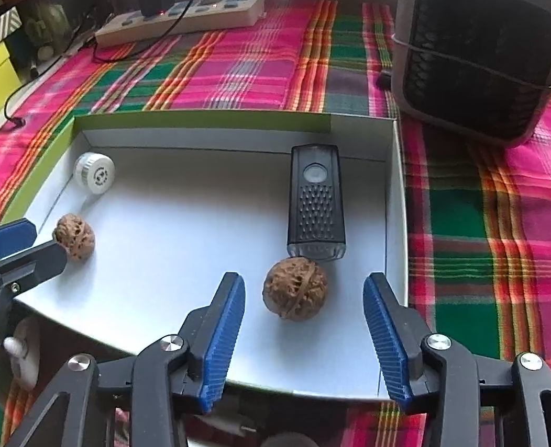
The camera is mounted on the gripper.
true distance the spot at pixel (484, 196) to the spot at pixel (312, 298): 13.1 cm
true distance the spot at pixel (83, 362) to the spot at pixel (353, 277): 12.4 cm
true distance the spot at pixel (405, 310) to the spot at pixel (215, 254): 10.7 cm
lens-to-spot at pixel (312, 298) distance: 13.3 cm
